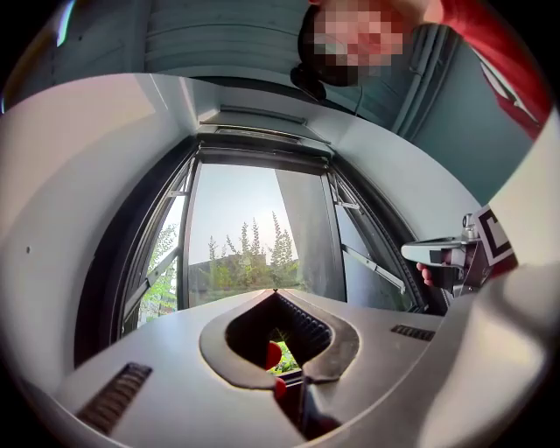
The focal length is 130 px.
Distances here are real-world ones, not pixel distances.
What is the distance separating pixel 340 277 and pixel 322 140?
754 millimetres

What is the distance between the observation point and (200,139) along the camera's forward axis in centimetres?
48.4

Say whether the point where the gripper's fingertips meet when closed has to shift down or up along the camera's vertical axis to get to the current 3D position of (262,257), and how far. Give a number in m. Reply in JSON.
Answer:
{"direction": "down", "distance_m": 0.078}

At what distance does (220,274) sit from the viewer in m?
0.451

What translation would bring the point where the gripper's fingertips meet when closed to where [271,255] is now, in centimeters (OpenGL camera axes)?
(-3.4, -7.0, -41.1)

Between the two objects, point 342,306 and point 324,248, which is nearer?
point 342,306

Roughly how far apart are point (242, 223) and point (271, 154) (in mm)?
345

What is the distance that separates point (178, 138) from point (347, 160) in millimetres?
765

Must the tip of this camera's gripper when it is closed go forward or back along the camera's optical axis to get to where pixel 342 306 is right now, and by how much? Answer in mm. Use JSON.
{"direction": "back", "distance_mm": 36}

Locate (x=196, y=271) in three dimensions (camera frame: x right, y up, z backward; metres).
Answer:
(-0.301, -0.174, -0.428)

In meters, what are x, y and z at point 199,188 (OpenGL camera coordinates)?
(-0.344, 0.156, -0.517)

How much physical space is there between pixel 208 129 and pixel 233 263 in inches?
26.46

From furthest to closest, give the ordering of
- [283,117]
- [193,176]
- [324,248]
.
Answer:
[283,117]
[324,248]
[193,176]

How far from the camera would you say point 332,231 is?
62.1cm

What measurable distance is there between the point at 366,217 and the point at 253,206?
46.0 centimetres

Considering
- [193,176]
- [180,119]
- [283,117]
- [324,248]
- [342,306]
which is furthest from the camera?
[283,117]

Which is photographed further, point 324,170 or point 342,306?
point 324,170

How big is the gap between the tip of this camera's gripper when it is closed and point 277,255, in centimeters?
42.4

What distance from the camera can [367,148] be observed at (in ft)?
1.588

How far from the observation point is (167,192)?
0.979 ft

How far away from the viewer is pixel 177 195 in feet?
1.292

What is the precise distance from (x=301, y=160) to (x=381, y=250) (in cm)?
53.3

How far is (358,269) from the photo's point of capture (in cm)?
49.6

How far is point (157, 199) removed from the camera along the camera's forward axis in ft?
0.825

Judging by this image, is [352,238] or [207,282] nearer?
[207,282]

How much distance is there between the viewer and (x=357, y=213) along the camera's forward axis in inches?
20.11

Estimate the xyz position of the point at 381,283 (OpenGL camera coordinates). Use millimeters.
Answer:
(376, -215, -390)
